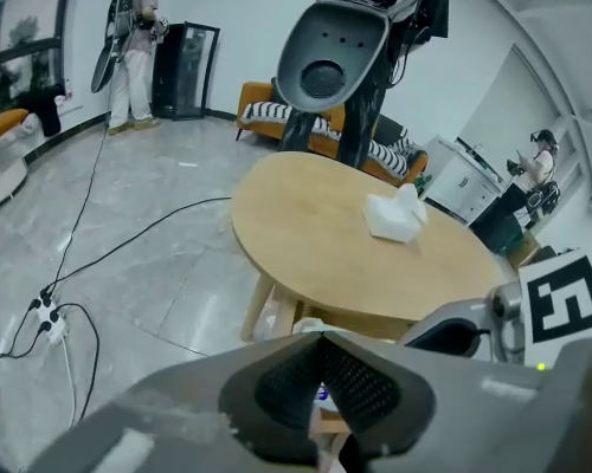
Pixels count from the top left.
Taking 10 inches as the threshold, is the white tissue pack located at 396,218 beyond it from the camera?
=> Yes.
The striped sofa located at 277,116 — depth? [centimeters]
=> That's 127.1 centimeters.
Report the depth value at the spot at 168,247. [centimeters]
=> Close to 66.7 centimeters.
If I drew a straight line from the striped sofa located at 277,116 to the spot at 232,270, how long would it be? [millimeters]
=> 1233 millimeters or so.
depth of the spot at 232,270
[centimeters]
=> The depth is 68.2 centimeters.
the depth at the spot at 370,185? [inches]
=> 19.8 inches or so.
